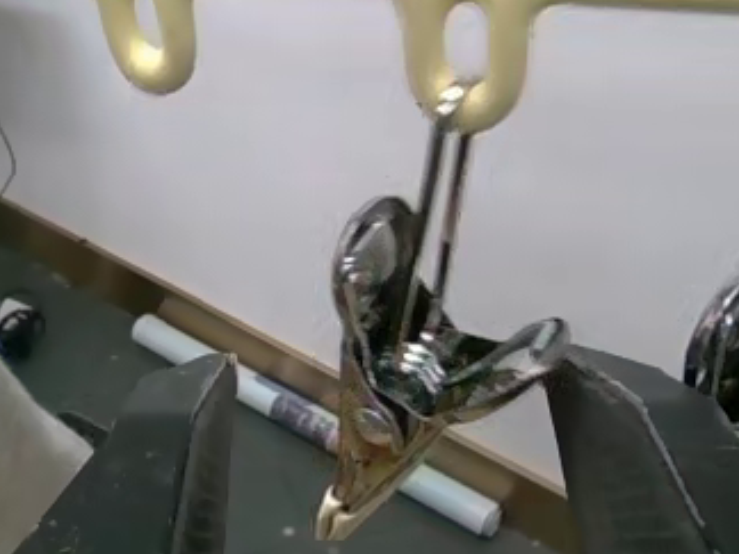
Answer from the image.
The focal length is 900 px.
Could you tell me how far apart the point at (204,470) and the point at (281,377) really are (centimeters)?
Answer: 115.3 centimeters.
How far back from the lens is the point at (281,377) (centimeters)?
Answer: 122.1 centimeters.
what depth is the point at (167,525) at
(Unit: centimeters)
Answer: 6.7 centimeters.
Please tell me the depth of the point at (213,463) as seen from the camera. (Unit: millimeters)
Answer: 85 millimeters.
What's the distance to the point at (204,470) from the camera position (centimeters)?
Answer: 7.8 centimeters.
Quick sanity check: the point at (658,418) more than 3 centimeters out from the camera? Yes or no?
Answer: Yes.
